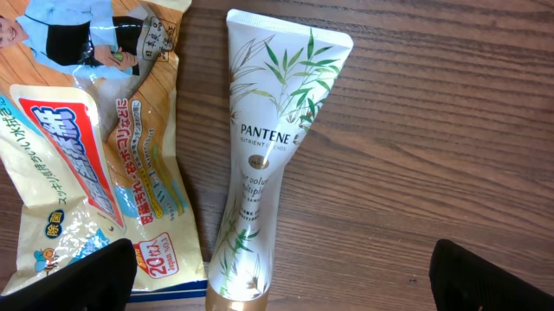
1. Where is the tube at (287, 55) relative to the packet at (89, 60) in the image, left or right?
right
2. Would going 10 centimeters forward take the gripper's fingertips beyond the packet at (89, 60)? Answer yes or no.
yes
